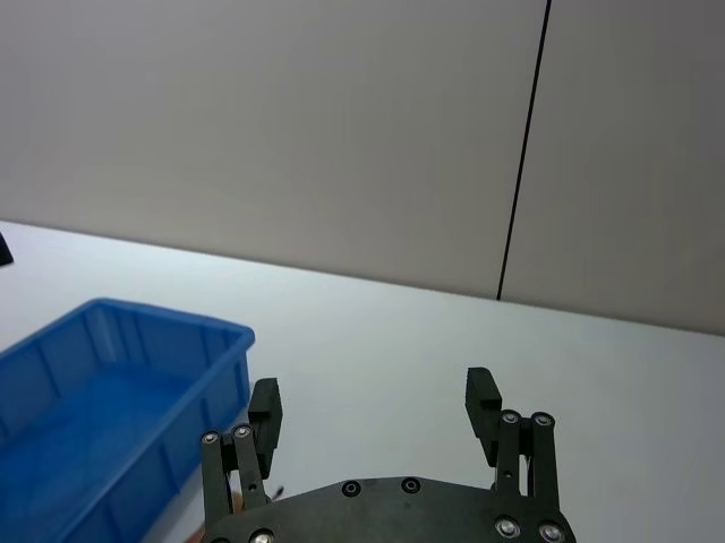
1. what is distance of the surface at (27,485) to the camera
32.3 centimeters.
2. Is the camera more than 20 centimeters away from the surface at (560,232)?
Yes.
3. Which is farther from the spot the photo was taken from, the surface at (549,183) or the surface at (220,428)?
The surface at (549,183).
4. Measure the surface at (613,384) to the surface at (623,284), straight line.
15.0 centimeters.
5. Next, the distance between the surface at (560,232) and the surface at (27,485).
56.3 centimeters.
